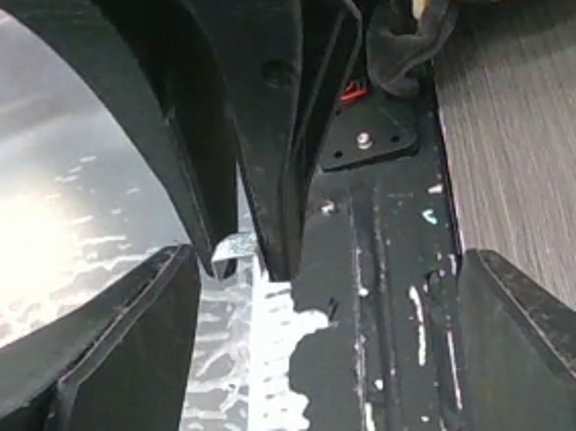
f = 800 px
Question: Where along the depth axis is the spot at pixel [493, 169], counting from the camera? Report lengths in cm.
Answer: Looks like 48.6 centimetres.

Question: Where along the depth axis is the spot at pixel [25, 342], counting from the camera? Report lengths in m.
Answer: Roughly 0.099 metres.

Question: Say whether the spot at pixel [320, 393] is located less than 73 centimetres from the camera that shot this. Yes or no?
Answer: yes

